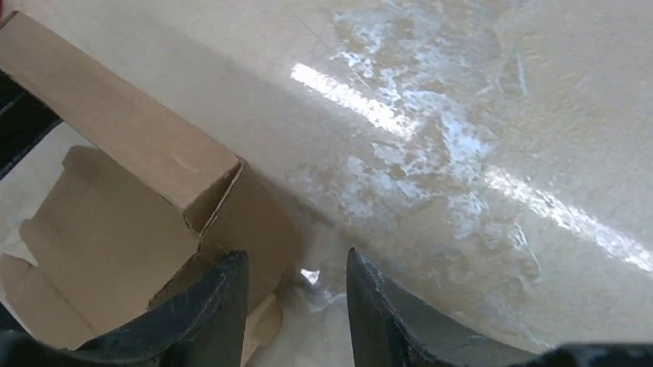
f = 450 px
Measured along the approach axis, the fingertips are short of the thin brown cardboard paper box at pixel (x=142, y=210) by 8.5 cm.
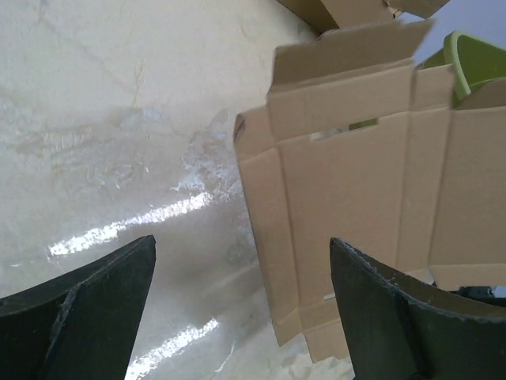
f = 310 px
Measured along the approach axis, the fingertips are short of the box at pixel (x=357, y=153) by 5.4 cm.
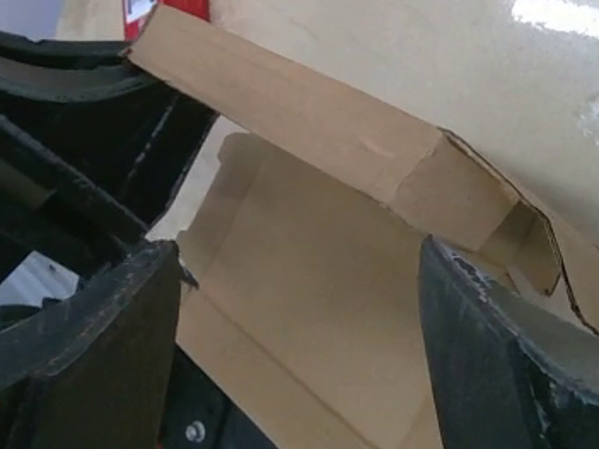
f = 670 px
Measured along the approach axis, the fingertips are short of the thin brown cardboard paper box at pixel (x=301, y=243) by 7.8 cm.
